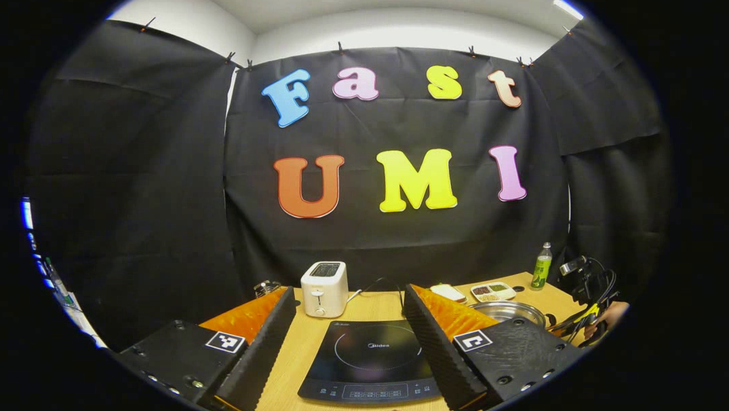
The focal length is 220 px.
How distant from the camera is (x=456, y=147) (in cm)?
91.4

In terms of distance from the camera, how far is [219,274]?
742 millimetres

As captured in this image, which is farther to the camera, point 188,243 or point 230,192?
point 230,192

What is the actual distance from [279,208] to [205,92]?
78.9cm

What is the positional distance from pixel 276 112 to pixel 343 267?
0.846 meters

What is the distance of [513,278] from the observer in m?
0.702

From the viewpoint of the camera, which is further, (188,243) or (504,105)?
(504,105)

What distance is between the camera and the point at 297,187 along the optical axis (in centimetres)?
89.1

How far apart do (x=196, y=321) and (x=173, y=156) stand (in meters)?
0.782

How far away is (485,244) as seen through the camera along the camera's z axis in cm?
86.7

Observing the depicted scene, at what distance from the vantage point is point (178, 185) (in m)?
0.628

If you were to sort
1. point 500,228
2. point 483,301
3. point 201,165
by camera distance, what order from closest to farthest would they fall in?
point 483,301, point 201,165, point 500,228

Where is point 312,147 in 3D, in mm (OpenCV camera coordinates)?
(-228, -286, 900)

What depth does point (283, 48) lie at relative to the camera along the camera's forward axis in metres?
1.106

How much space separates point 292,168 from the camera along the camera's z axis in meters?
0.888

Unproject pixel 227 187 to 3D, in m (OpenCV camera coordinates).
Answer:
(-0.645, -0.088, 0.875)

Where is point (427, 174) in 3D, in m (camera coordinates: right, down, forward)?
(0.279, -0.150, 0.919)

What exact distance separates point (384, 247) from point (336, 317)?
0.404 meters

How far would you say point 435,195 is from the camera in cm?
91.5

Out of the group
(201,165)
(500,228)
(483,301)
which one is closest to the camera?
(483,301)

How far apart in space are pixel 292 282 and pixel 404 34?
1733 millimetres

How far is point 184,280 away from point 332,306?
607mm
